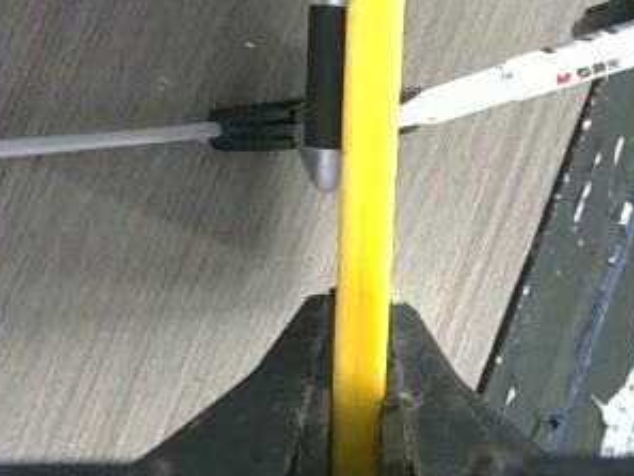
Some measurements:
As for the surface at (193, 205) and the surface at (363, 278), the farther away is the surface at (193, 205).
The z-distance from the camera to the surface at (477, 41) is 361 mm.
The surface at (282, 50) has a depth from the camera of 305 mm.
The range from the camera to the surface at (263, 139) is 302 mm.
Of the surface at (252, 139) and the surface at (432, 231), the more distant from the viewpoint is the surface at (432, 231).
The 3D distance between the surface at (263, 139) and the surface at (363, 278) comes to 211 mm.
